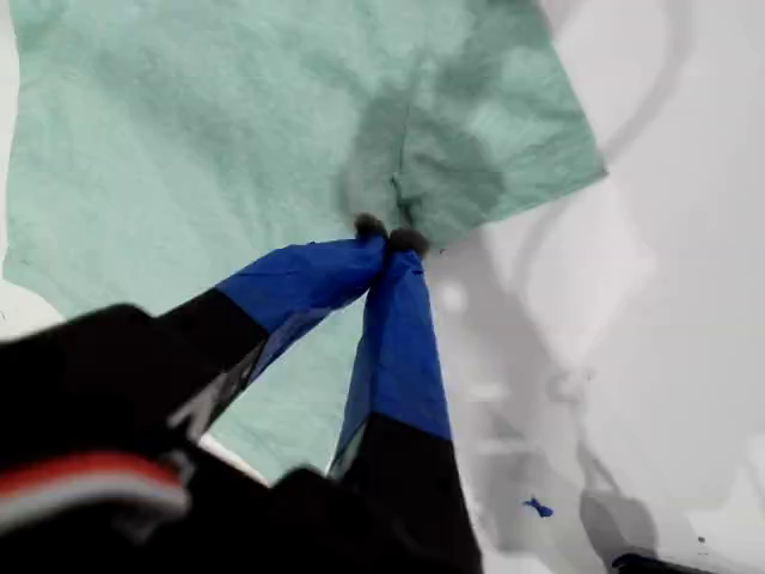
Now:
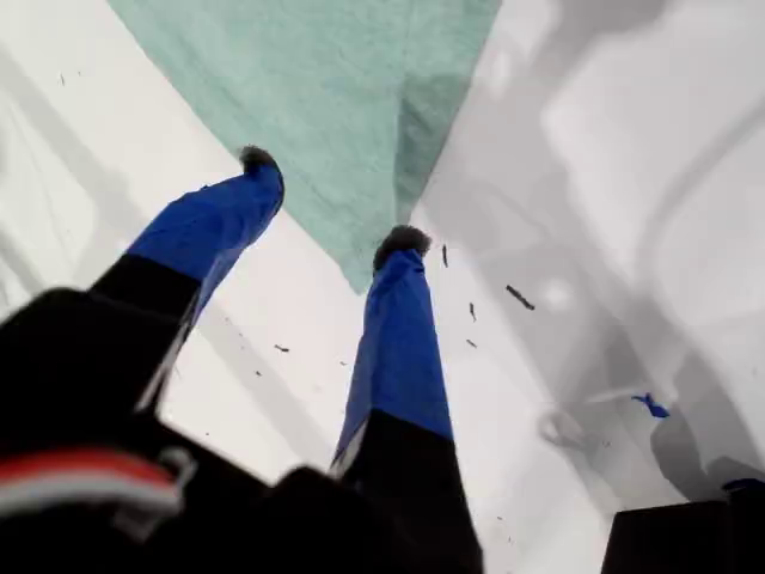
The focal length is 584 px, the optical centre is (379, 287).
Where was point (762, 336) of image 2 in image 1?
[567, 401]
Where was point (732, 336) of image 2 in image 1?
[549, 405]
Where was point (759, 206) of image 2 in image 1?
[525, 312]
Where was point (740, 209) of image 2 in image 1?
[515, 317]
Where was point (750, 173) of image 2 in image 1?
[510, 292]
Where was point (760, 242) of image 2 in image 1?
[536, 336]
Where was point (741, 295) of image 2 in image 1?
[542, 375]
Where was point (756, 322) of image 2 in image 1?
[559, 391]
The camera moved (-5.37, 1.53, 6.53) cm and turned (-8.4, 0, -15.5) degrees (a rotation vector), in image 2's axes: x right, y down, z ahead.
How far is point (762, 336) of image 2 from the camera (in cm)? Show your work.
Match in image 1: (567, 401)
Lens distortion: small
Without the rotation = (567, 401) rotated by (8.4, 0, 15.5) degrees = (538, 360)
Parallax in x = 538 - 762 = -224 px
Pixels from centre = 538 - 379 = 159 px
Depth = (focal length * move right - pixels from centre * move ahead) / parallax = (584 * (-5.37) - 159 * 6.53) / (-224) = (-3136.08 - 1038.27) / (-224) = -4174.35 / (-224) = 18.6 cm
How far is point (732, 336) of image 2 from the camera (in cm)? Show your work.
Match in image 1: (549, 405)
Lens distortion: small
Without the rotation = (549, 405) rotated by (8.4, 0, 15.5) degrees = (519, 359)
Parallax in x = 519 - 732 = -213 px
Pixels from centre = 519 - 379 = 140 px
Depth = (focal length * move right - pixels from centre * move ahead) / parallax = (584 * (-5.37) - 140 * 6.53) / (-213) = (-3136.08 - 914.2) / (-213) = -4050.28 / (-213) = 19.0 cm
